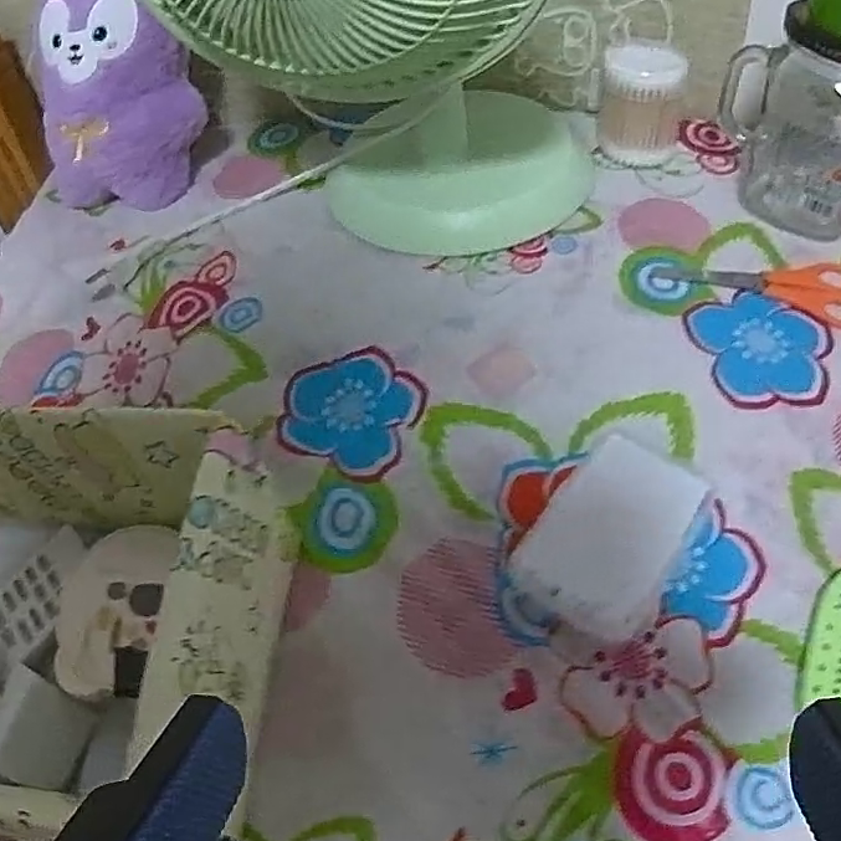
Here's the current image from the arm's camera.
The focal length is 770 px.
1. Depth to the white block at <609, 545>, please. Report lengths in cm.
Approximately 30.4 cm.
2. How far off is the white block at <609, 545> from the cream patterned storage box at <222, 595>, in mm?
Looks like 150 mm.
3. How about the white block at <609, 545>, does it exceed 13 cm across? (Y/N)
N
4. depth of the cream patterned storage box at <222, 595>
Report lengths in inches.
Estimated at 9.8 in.
